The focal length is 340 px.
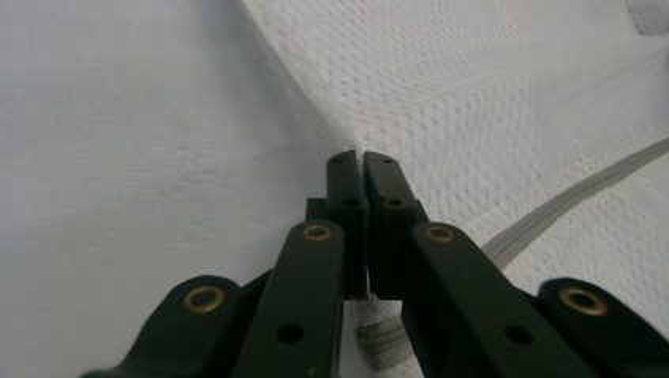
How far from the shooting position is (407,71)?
17.6 centimetres

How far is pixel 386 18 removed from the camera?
182 mm

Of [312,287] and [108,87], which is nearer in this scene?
[312,287]

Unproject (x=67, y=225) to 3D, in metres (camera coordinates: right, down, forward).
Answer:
(-0.076, 0.010, 0.097)

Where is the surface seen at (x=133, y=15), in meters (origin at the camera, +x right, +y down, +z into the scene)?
(-0.075, -0.065, 0.127)

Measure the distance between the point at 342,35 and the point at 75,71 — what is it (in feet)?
0.361

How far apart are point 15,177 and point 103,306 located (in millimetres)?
44

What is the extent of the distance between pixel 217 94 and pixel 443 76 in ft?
0.394

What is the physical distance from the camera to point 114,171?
0.106 m

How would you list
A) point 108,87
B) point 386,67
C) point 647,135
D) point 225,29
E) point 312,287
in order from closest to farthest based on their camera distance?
point 312,287 < point 108,87 < point 225,29 < point 386,67 < point 647,135

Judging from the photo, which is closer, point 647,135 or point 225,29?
point 225,29

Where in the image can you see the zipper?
[571,196]

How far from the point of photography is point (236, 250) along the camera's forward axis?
0.370ft

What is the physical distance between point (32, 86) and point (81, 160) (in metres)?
0.029

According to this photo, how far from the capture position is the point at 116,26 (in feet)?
0.404

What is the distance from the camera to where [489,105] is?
19.0 centimetres

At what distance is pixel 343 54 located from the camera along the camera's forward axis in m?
0.163

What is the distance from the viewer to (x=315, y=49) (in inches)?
6.16
